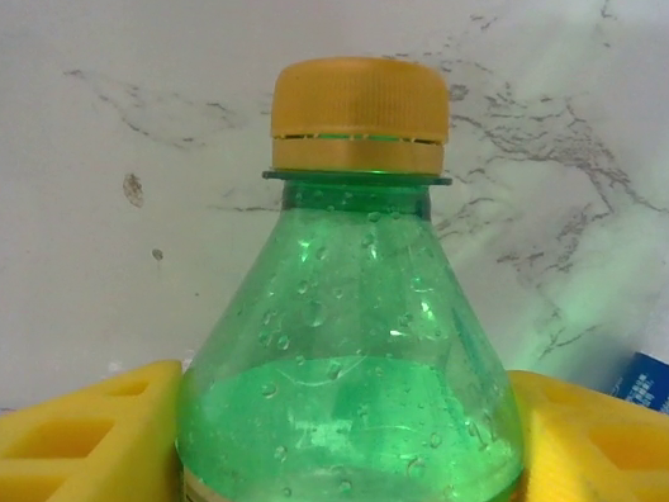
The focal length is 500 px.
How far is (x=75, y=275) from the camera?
0.384 feet

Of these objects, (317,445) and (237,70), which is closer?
(317,445)

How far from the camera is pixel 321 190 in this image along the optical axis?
8.1cm

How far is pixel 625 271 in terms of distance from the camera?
5.25 inches

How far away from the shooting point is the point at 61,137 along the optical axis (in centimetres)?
10.9

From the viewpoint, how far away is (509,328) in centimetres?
13.4

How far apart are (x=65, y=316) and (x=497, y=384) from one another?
99 millimetres

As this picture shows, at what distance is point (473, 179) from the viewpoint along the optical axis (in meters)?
0.122

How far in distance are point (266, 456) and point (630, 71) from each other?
121 mm

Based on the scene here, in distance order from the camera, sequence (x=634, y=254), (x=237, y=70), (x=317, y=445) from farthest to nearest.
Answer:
(x=634, y=254) → (x=237, y=70) → (x=317, y=445)

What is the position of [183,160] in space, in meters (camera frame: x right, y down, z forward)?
(-0.035, -0.021, 0.113)

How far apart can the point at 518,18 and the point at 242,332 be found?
9.5 centimetres

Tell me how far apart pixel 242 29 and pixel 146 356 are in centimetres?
8.1

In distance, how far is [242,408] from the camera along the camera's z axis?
72 mm

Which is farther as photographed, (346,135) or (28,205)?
(28,205)

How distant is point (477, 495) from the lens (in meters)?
0.069

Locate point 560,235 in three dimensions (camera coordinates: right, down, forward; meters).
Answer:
(0.059, -0.004, 0.129)

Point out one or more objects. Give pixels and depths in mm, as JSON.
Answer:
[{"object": "orange cap", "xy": [360, 102], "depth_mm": 76}, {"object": "green plastic bottle", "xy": [350, 355], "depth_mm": 72}]
